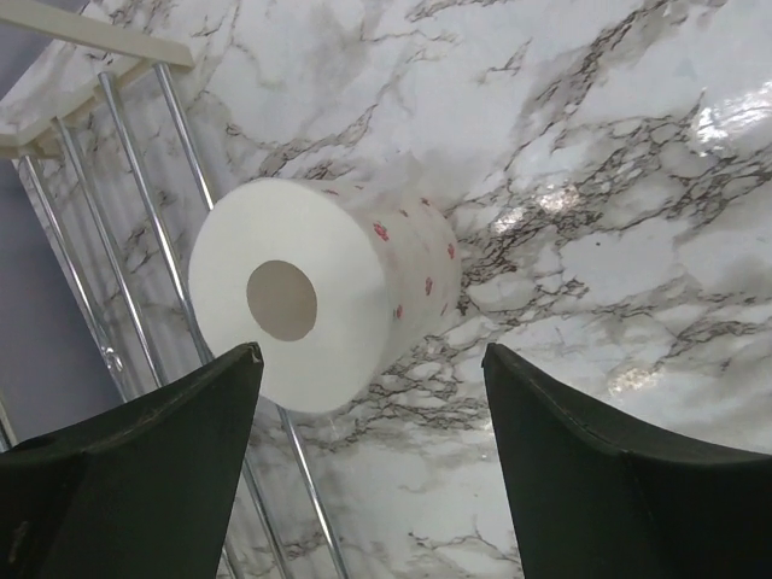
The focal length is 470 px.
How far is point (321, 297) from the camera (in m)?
0.200
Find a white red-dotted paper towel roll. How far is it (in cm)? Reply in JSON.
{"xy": [321, 290], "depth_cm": 19.9}
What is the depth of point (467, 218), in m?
0.288
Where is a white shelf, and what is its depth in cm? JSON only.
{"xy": [97, 34], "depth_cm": 27.8}
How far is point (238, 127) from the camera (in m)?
0.340
